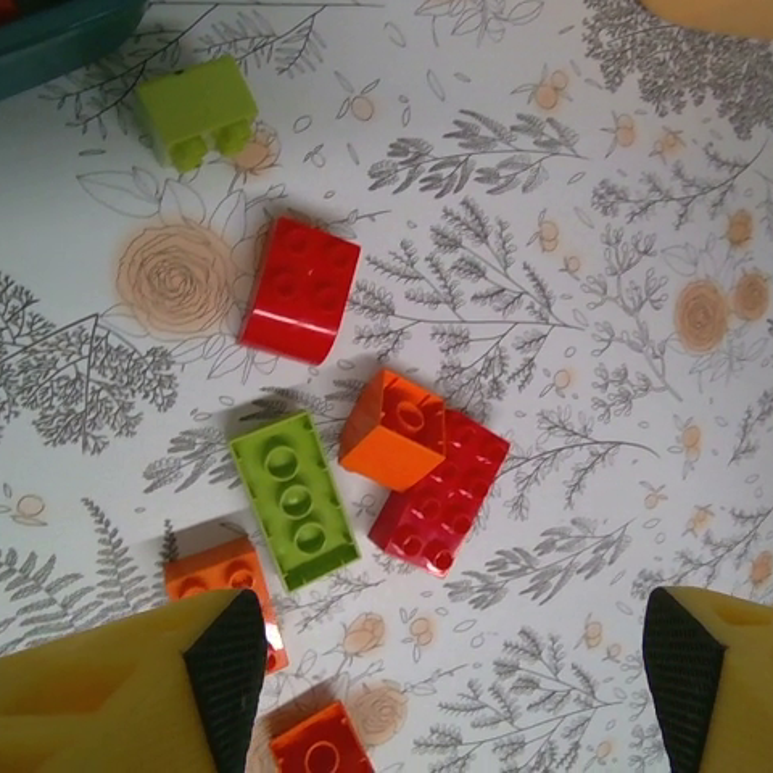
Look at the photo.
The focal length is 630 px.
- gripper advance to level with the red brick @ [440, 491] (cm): 14.1
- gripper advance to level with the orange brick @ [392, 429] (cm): 14.0
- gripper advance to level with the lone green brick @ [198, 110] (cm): 14.1
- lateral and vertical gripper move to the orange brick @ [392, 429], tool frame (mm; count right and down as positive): (-21, 48)
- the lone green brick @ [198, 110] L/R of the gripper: left
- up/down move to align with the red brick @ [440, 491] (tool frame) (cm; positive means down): 7.7
